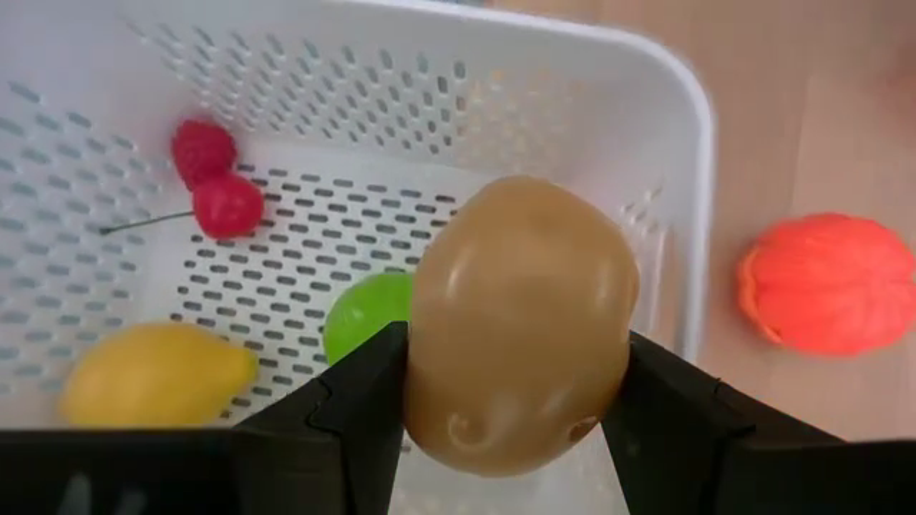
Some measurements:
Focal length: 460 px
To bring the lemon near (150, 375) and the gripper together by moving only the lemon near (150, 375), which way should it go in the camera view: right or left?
Right
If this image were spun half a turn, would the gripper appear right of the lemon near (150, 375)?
No
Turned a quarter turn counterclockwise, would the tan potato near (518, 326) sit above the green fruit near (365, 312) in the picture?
Yes
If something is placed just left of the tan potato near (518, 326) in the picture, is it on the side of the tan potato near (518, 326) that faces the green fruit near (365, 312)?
Yes
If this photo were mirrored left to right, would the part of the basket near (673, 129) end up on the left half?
Yes
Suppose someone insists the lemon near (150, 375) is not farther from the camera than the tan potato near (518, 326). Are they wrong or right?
Wrong
